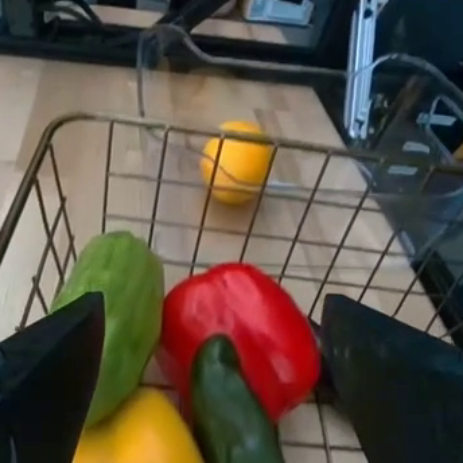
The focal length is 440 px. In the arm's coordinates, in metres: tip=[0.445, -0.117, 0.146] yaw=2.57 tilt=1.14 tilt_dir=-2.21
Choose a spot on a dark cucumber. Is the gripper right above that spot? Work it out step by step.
Dark cucumber: pixel (226, 409)
Where the gripper would land: (174, 428)
Error right in the picture: about 0.021 m
Error up in the picture: about 0.008 m
Picture right, in the arm's axes = (cos(yaw), sin(yaw)) = (cos(2.57), sin(2.57)) = (-0.841, 0.541)
Picture up, in the arm's axes = (-sin(yaw), cos(yaw)) = (-0.541, -0.841)
Move = error right * picture right + error up * picture up = 0.021 * (-0.841, 0.541) + 0.008 * (-0.541, -0.841) = (-0.022, 0.005) m
New position = tip + move = (0.445, -0.117) + (-0.022, 0.005) = (0.423, -0.112) m
Length of the move = sqrt((-0.022)^2 + 0.005^2) = 0.023 m
Lined up (within 0.02 m)? 0.023 >= 0.02, so no
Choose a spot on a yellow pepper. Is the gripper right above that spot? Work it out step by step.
Yellow pepper: pixel (137, 443)
Where the gripper would land: (174, 428)
Error right in the picture: about -0.013 m
Error up in the picture: about -0.006 m
Picture right, in the arm's axes = (cos(yaw), sin(yaw)) = (cos(2.57), sin(2.57)) = (-0.841, 0.541)
Picture up, in the arm's axes = (-sin(yaw), cos(yaw)) = (-0.541, -0.841)
Move = error right * picture right + error up * picture up = -0.013 * (-0.841, 0.541) + (-0.006) * (-0.541, -0.841) = (0.014, -0.002) m
New position = tip + move = (0.445, -0.117) + (0.014, -0.002) = (0.459, -0.119) m
Length of the move = sqrt(0.014^2 + (-0.002)^2) = 0.014 m
Lined up (within 0.02 m)? 0.014 < 0.02, so yes
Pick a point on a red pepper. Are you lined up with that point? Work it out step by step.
Red pepper: pixel (232, 334)
Where the gripper would land: (174, 428)
Error right in the picture: about 0.028 m
Error up in the picture: about 0.045 m
Picture right, in the arm's axes = (cos(yaw), sin(yaw)) = (cos(2.57), sin(2.57)) = (-0.841, 0.541)
Picture up, in the arm's axes = (-sin(yaw), cos(yaw)) = (-0.541, -0.841)
Move = error right * picture right + error up * picture up = 0.028 * (-0.841, 0.541) + 0.045 * (-0.541, -0.841) = (-0.048, -0.023) m
New position = tip + move = (0.445, -0.117) + (-0.048, -0.023) = (0.397, -0.140) m
Length of the move = sqrt((-0.048)^2 + (-0.023)^2) = 0.053 m
Lined up (within 0.02 m)? 0.053 >= 0.02, so no
